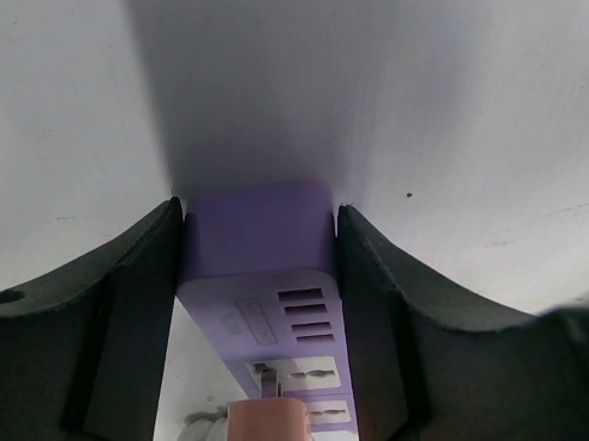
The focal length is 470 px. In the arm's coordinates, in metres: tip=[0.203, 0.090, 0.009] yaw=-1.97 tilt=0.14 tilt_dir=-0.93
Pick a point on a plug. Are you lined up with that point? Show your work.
Plug: at (268, 421)
Spot straight below the gripper: (262, 213)
Gap right in the image ~ -0.001 m
Gap up in the image ~ -0.045 m
Image right, in the arm's axes = (cos(yaw), sin(yaw)) = (cos(-1.97), sin(-1.97)) = (-0.389, -0.921)
Image up, in the arm's axes = (-sin(yaw), cos(yaw)) = (0.921, -0.389)
Move = gap right * image right + gap up * image up = -0.001 * (-0.389, -0.921) + (-0.045) * (0.921, -0.389) = (-0.041, 0.018) m
Goal = tip + move = (0.203, 0.090) + (-0.041, 0.018) = (0.162, 0.108) m
Length of the move = sqrt((-0.041)**2 + 0.018**2) = 0.045 m
Lined up (within 0.02 m)? 0.045 >= 0.02, so no
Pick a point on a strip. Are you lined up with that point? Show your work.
Strip: at (259, 238)
Spot straight below the gripper: (262, 213)
Gap right in the image ~ -0.001 m
Gap up in the image ~ 0.008 m (measured parallel to the ground, though from here the point appears below the landing spot)
Image right, in the arm's axes = (cos(yaw), sin(yaw)) = (cos(-1.97), sin(-1.97)) = (-0.389, -0.921)
Image up, in the arm's axes = (-sin(yaw), cos(yaw)) = (0.921, -0.389)
Move = gap right * image right + gap up * image up = -0.001 * (-0.389, -0.921) + 0.008 * (0.921, -0.389) = (0.008, -0.002) m
Goal = tip + move = (0.203, 0.090) + (0.008, -0.002) = (0.211, 0.088) m
Length of the move = sqrt(0.008**2 + (-0.002)**2) = 0.008 m
Lined up (within 0.02 m)? 0.008 < 0.02, so yes
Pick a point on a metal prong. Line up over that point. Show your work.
Metal prong: at (271, 383)
Spot straight below the gripper: (262, 213)
Gap right in the image ~ 0.001 m
Gap up in the image ~ -0.058 m
Image right, in the arm's axes = (cos(yaw), sin(yaw)) = (cos(-1.97), sin(-1.97)) = (-0.389, -0.921)
Image up, in the arm's axes = (-sin(yaw), cos(yaw)) = (0.921, -0.389)
Move = gap right * image right + gap up * image up = 0.001 * (-0.389, -0.921) + (-0.058) * (0.921, -0.389) = (-0.054, 0.022) m
Goal = tip + move = (0.203, 0.090) + (-0.054, 0.022) = (0.149, 0.112) m
Length of the move = sqrt((-0.054)**2 + 0.022**2) = 0.058 m
Lined up already (within 0.02 m)? 0.058 >= 0.02, so no
